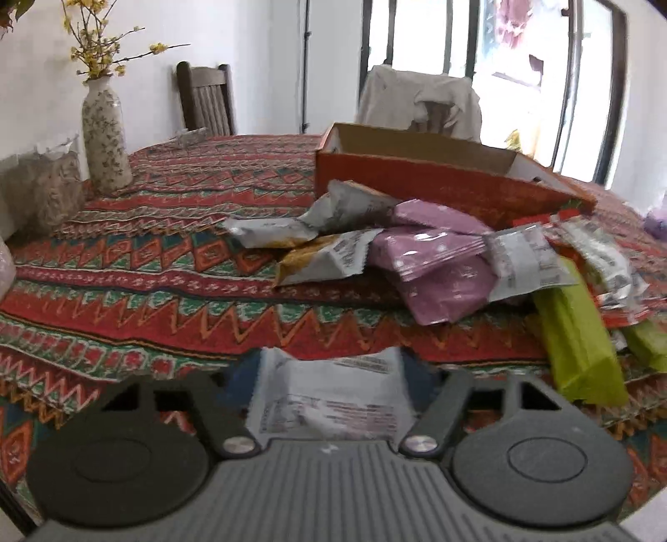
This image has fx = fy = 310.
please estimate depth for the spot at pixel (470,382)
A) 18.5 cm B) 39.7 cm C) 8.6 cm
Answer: C)
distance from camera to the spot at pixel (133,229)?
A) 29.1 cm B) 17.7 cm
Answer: A)
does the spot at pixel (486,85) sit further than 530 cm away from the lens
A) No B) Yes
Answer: A)
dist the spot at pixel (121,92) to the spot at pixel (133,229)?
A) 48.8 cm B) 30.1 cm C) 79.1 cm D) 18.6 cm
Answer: A)
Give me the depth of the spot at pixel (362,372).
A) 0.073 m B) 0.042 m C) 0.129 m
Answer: C)
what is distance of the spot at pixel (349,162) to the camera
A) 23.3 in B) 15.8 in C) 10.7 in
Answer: C)
